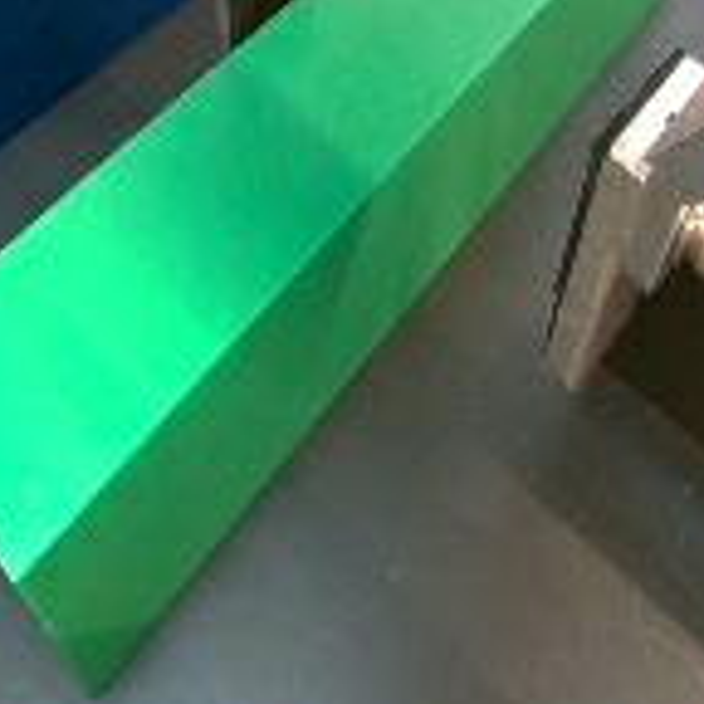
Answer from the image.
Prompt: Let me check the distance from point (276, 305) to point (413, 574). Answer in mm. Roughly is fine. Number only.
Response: 45

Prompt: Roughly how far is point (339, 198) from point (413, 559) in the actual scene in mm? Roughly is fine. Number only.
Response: 50

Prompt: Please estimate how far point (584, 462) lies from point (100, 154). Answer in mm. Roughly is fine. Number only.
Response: 121

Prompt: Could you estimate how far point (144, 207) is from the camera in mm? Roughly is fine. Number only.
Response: 124

